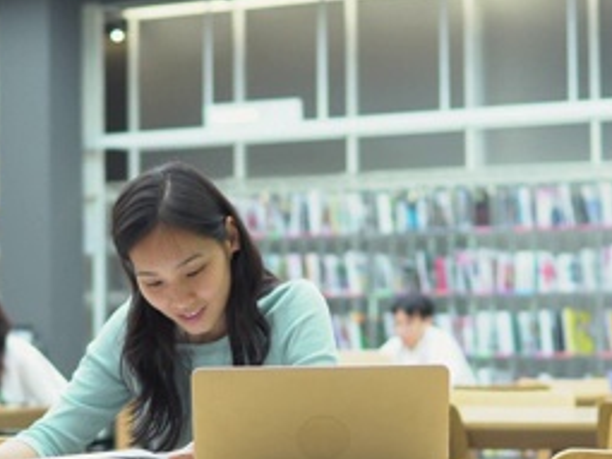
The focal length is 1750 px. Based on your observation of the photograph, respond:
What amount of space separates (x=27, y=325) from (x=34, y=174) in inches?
49.4

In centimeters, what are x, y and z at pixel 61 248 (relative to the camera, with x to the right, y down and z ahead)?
(-171, 13, 1224)

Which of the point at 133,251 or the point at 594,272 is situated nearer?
the point at 133,251

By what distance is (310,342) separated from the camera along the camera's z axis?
9.74ft

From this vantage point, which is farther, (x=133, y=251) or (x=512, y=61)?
(x=512, y=61)

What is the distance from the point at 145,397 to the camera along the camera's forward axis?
3.02m

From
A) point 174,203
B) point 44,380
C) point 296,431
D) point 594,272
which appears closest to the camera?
point 296,431

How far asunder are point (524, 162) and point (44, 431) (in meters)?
8.88

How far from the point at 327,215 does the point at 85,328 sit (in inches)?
85.2

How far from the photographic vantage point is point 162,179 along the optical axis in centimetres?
290

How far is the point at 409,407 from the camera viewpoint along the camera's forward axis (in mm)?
2075

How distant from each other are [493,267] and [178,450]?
837 cm

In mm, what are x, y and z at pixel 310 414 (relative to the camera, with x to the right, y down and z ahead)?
(6, 219, 2076)

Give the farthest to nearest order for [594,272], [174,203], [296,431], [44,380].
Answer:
1. [594,272]
2. [44,380]
3. [174,203]
4. [296,431]

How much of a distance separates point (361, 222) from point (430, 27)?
5.03 feet

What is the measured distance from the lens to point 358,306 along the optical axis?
37.7 feet

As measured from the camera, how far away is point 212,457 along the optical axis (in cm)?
210

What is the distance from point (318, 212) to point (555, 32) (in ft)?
6.47

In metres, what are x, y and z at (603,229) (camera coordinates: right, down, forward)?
(1.81, 0.00, 10.71)

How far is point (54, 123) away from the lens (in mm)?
12216

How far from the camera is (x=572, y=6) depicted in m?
11.5

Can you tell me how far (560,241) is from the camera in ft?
35.7

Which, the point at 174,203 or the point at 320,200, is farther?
the point at 320,200
